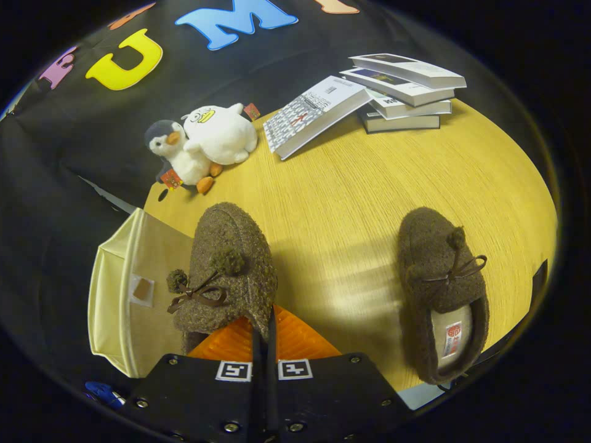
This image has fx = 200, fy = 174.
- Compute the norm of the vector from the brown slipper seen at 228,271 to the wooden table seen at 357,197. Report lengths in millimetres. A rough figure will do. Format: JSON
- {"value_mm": 253}
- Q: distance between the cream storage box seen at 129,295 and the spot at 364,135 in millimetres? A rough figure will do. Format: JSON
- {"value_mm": 488}
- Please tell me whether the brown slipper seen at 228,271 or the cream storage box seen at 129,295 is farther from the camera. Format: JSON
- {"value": "cream storage box"}
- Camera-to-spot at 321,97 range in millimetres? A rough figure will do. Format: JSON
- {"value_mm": 368}
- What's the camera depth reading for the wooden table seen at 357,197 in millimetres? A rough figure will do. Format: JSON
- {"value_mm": 313}
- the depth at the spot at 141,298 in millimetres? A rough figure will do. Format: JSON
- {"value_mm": 162}
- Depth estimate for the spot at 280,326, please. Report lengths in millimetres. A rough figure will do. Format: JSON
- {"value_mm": 107}
